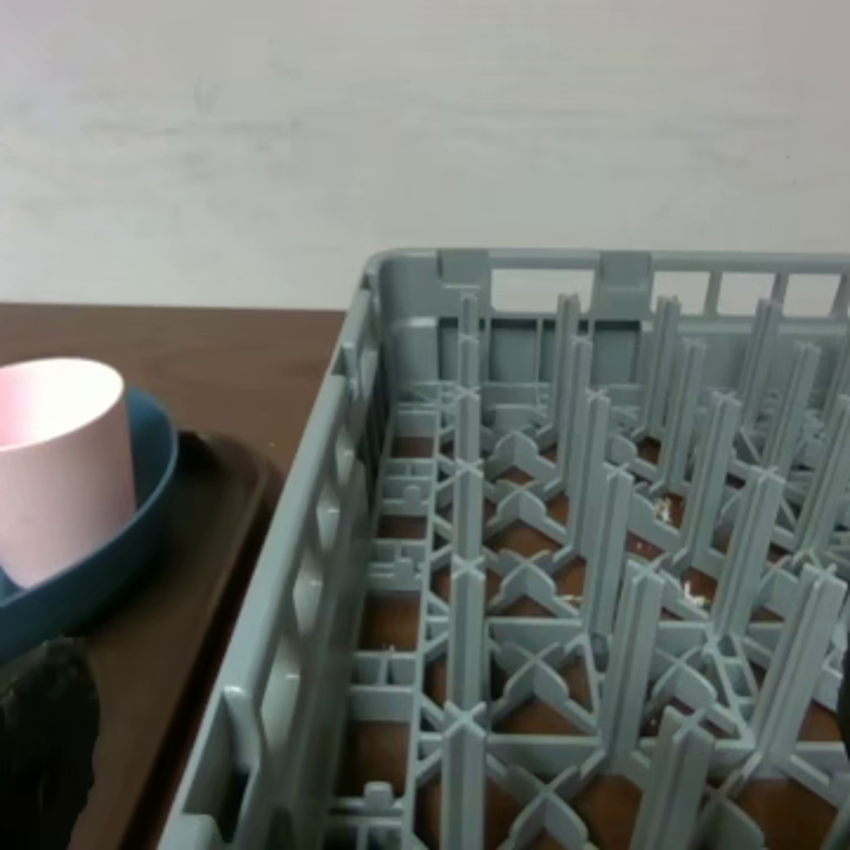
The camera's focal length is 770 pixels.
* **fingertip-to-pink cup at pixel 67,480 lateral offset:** left 5.9 in
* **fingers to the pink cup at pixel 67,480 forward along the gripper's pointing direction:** 7.3 in
